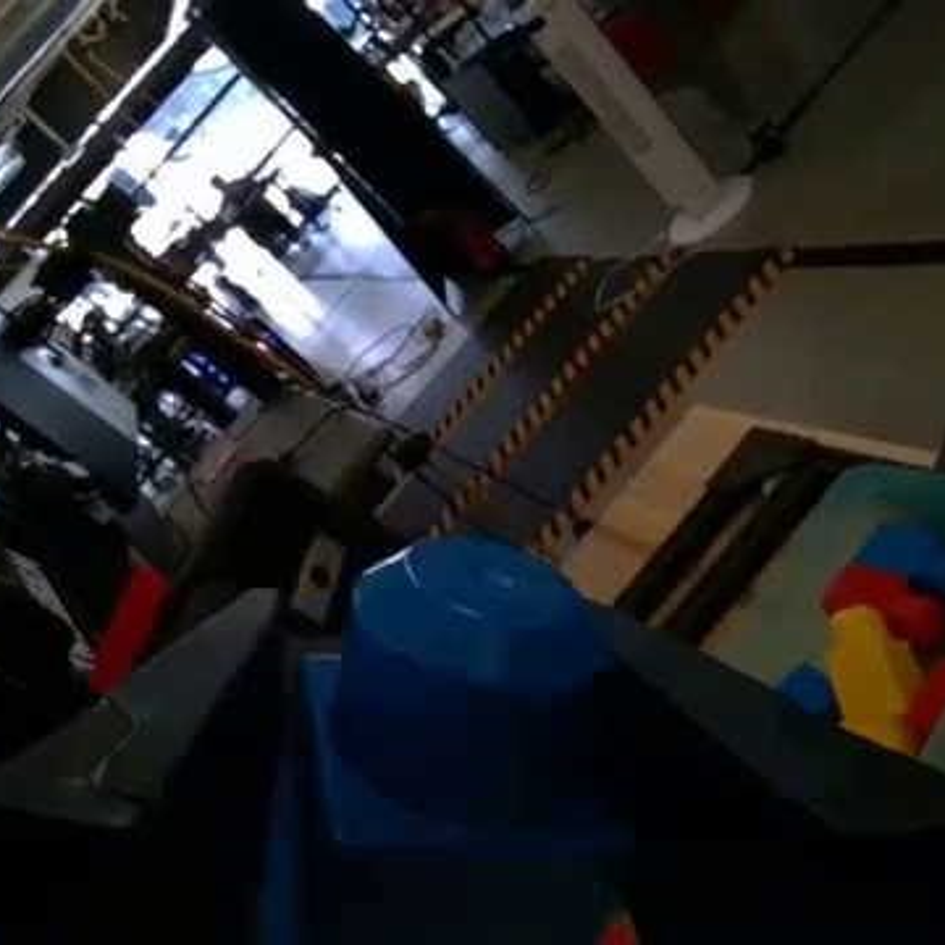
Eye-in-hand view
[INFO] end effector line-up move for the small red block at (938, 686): right by 27.1 centimetres; down by 18.1 centimetres
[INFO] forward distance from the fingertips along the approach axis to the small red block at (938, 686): 25.1 centimetres
